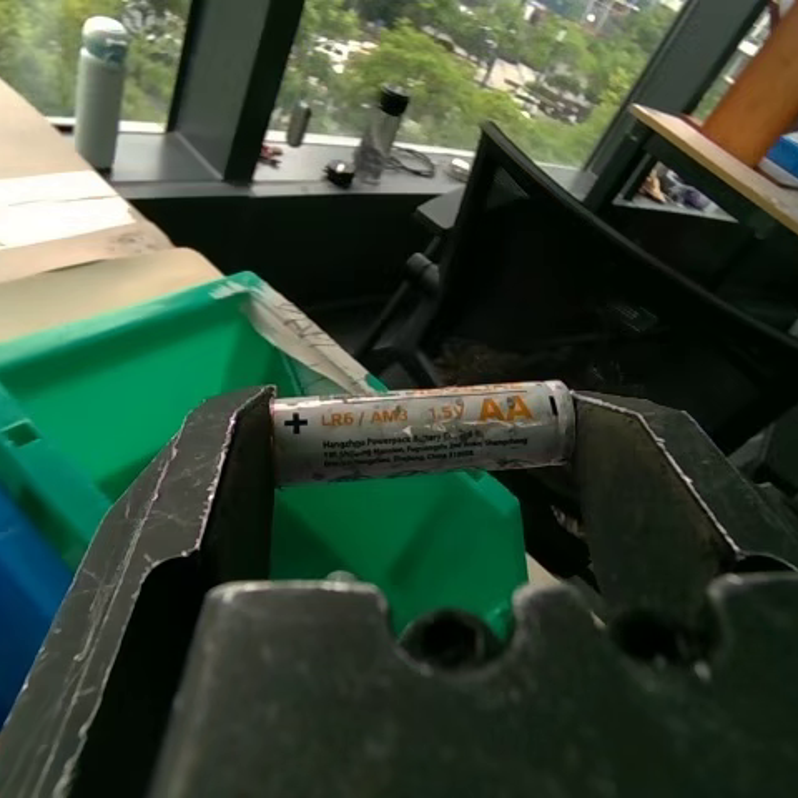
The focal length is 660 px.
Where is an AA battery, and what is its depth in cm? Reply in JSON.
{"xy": [424, 433], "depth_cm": 10.1}
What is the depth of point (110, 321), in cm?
22.8
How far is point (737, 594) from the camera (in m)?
0.061
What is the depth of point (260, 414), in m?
0.096
